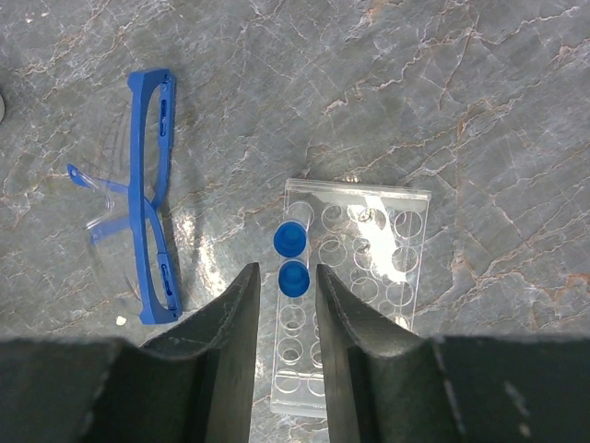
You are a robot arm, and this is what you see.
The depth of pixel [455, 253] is 22.3 cm.
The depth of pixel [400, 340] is 7.4 cm.
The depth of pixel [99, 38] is 21.5 cm.
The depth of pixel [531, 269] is 22.2 cm.
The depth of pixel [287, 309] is 23.3 cm.
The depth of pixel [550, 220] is 21.7 cm.
